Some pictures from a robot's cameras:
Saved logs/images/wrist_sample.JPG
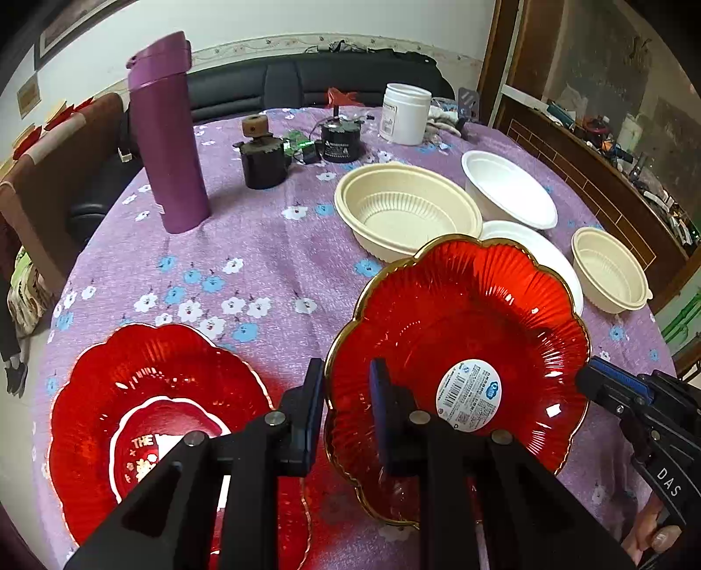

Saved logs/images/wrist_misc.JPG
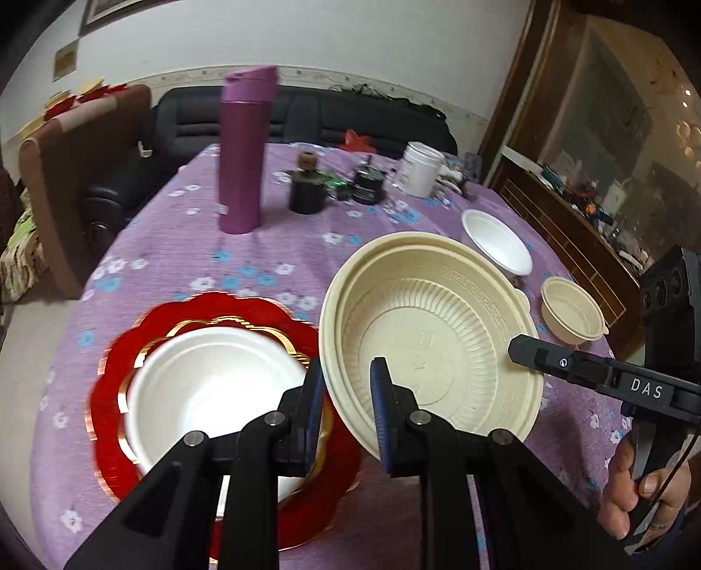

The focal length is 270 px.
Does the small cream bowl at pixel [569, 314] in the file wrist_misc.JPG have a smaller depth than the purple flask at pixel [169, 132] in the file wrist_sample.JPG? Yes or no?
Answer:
no
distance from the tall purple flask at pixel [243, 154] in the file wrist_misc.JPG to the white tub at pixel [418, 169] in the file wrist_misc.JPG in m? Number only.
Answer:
0.372
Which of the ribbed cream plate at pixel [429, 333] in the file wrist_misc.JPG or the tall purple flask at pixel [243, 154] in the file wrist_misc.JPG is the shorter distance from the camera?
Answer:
ribbed cream plate
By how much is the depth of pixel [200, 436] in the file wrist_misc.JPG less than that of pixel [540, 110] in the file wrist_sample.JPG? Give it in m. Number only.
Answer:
0.730
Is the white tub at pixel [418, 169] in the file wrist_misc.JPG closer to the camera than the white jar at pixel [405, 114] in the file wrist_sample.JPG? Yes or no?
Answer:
no
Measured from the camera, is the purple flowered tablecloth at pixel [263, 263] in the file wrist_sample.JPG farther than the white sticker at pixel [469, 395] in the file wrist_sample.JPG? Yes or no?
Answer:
yes
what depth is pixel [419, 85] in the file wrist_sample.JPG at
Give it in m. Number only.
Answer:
1.119
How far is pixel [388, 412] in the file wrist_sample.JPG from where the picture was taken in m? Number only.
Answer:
0.079
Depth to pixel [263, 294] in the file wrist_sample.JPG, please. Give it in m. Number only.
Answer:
0.223
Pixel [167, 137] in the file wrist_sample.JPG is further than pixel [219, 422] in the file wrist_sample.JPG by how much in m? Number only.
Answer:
0.028
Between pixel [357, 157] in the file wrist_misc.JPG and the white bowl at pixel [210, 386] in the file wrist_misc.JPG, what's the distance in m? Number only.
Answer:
0.635
